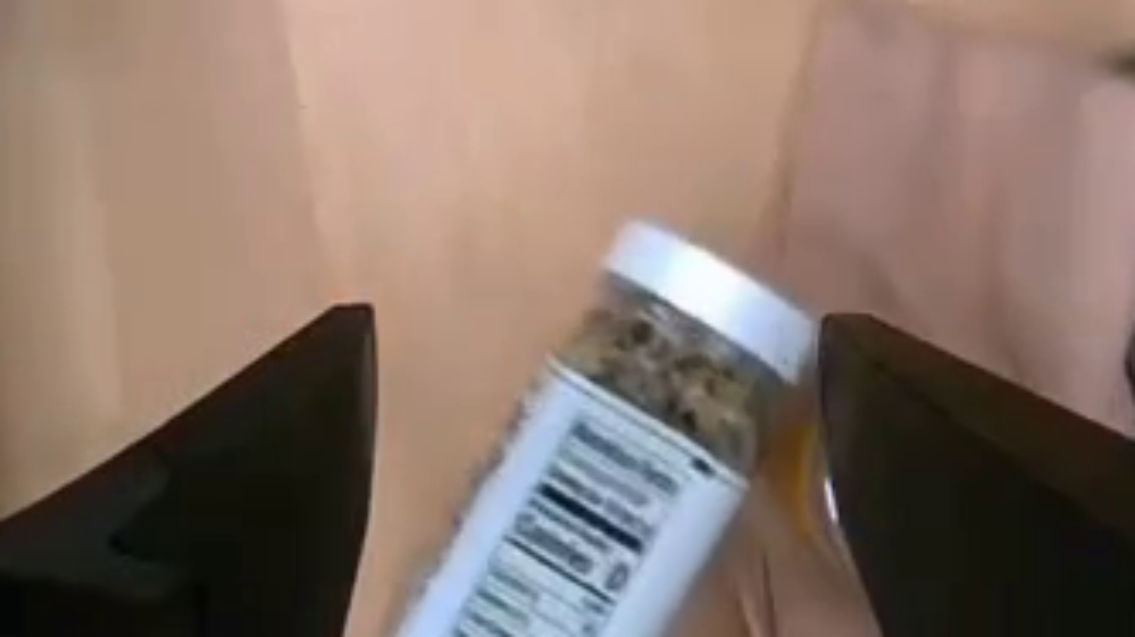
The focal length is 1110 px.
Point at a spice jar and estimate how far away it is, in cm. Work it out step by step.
Position in the image: (615, 482)
Edges: (493, 463), (695, 578)
Span in pixels = sqrt((695 - 493)**2 + (578 - 463)**2) = 232 px
True span ~ 4.2 cm
Depth = focal length * true span / span in pixels = 1110 * 4.2 / 232 = 20.1 cm
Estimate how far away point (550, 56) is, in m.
0.251
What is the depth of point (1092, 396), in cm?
20.8
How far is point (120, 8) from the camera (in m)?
0.256
